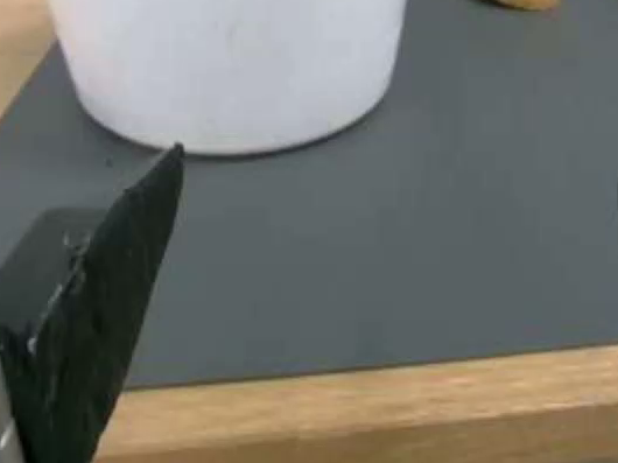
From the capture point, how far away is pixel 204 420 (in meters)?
0.18

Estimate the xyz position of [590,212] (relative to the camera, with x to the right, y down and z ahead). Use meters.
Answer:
(0.127, -0.006, 0.247)

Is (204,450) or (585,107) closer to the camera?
(204,450)

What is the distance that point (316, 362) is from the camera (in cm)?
19.6

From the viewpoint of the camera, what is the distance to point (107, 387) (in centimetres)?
9.9

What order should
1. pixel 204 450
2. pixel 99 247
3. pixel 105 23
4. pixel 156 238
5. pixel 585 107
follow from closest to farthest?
pixel 99 247 < pixel 156 238 < pixel 204 450 < pixel 105 23 < pixel 585 107

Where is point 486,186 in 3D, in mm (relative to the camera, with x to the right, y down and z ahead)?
(84, -16, 264)

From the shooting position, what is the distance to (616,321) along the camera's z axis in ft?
0.67

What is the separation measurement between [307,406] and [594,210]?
0.15m

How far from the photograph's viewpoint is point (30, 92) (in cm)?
33.1

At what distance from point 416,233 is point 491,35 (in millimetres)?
208

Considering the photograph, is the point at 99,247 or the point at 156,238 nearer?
the point at 99,247

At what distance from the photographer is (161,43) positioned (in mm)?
245

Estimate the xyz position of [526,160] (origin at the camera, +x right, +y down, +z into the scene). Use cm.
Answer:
(11.0, -2.7, 28.0)

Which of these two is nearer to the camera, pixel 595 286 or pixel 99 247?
pixel 99 247

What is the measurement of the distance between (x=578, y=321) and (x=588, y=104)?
15.4 cm

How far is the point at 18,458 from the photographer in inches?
3.10

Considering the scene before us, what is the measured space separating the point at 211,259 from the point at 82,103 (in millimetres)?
121

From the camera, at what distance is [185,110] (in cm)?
26.3

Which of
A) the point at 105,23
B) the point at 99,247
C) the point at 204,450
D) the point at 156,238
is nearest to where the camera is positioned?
the point at 99,247

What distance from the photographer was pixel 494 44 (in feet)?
1.26

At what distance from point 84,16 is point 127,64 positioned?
0.94 inches

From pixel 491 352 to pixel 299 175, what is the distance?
0.373 feet
